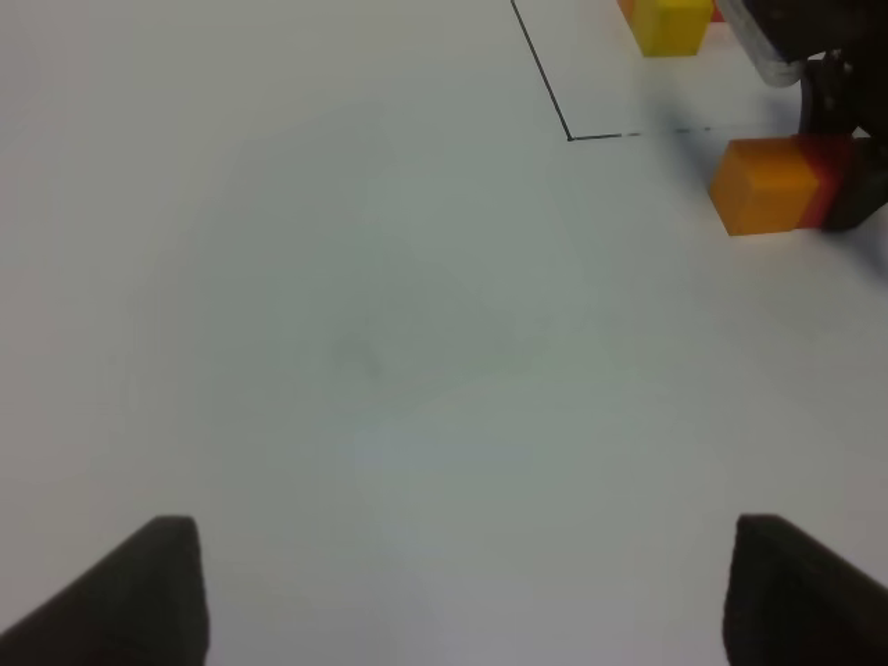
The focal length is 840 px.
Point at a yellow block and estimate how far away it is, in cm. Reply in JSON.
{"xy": [668, 27], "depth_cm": 57.2}
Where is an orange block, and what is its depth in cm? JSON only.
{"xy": [763, 188], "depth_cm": 46.5}
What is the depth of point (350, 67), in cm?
56.4
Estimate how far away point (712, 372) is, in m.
0.43
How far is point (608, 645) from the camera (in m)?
0.35
